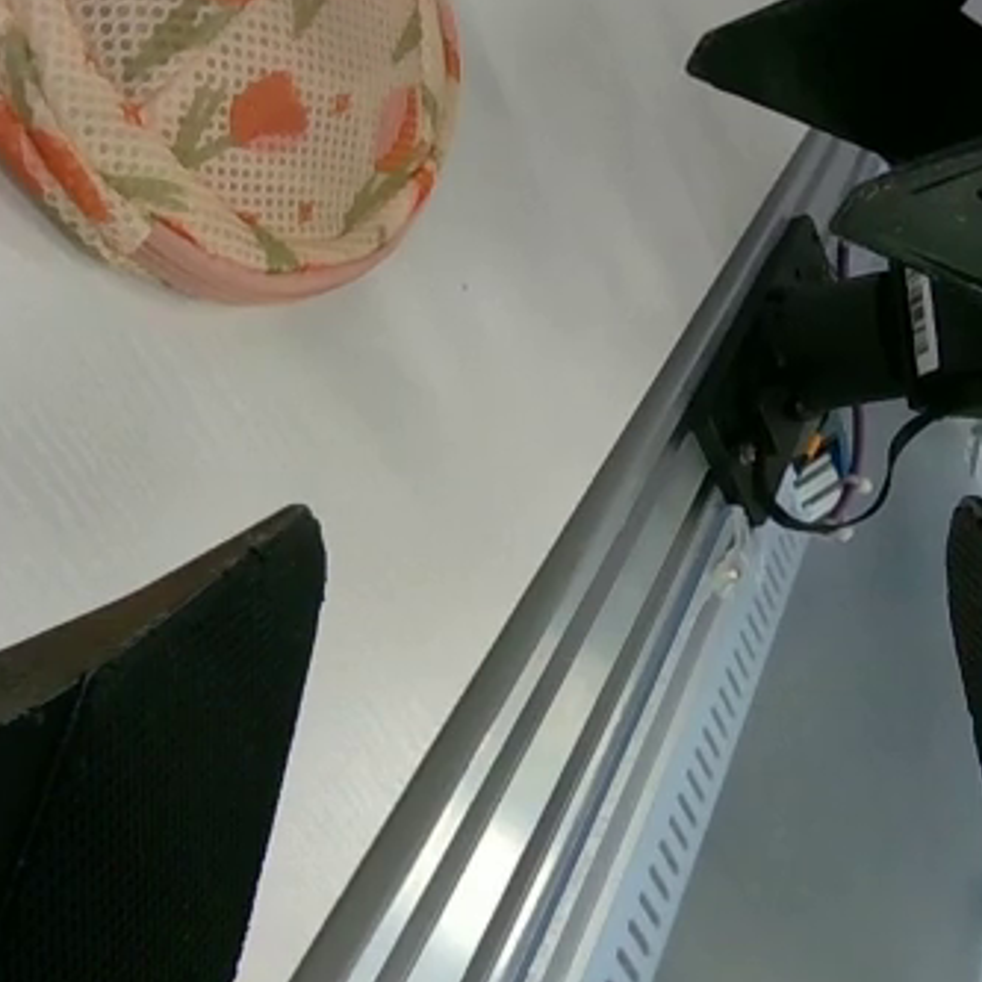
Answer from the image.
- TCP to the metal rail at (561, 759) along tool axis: 0.068 m
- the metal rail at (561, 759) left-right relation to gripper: left
